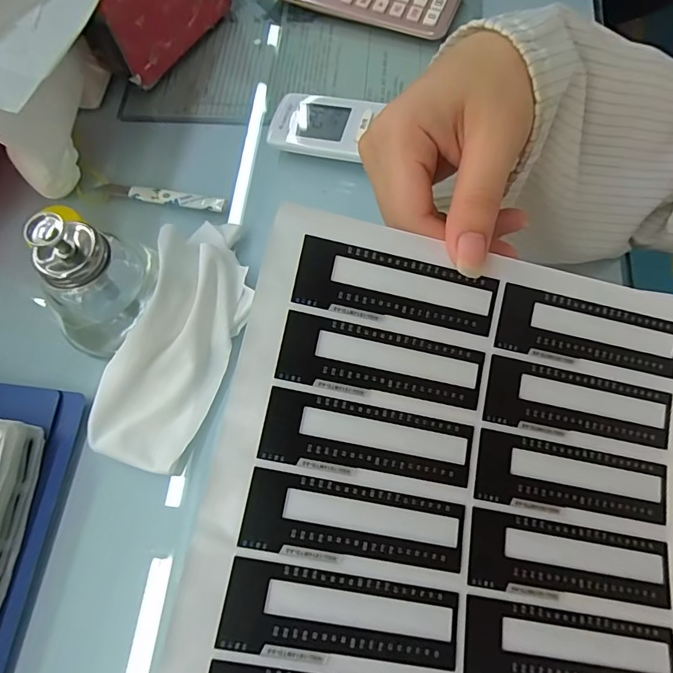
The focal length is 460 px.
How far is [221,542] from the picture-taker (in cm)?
17.1

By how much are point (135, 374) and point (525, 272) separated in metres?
0.232

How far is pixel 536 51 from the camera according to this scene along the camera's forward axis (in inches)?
7.84

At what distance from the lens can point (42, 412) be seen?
29.5cm

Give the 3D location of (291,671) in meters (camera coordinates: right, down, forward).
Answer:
(-0.016, 0.116, 0.160)

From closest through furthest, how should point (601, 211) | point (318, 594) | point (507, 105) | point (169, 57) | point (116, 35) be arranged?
point (318, 594) → point (507, 105) → point (601, 211) → point (116, 35) → point (169, 57)

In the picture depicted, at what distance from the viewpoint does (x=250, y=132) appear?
376 millimetres

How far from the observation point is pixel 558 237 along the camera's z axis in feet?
0.936

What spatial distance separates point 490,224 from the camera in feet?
0.626

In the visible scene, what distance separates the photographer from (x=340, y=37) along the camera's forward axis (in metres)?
0.412

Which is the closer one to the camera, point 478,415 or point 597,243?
point 478,415

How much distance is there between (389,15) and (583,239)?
265 mm

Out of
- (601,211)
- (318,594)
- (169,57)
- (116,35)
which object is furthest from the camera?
(169,57)

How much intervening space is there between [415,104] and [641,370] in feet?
0.509

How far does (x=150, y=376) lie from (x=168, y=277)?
6.5 cm

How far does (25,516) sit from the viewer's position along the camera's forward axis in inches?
11.05

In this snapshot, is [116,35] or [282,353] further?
[116,35]

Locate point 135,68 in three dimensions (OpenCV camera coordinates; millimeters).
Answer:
(-162, -216, 372)

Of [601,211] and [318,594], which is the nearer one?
[318,594]

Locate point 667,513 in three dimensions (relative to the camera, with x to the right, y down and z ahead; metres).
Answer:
(0.144, 0.077, 0.201)

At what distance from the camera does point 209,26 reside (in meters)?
0.420

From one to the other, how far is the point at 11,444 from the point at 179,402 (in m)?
0.092

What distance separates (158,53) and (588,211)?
0.356 m
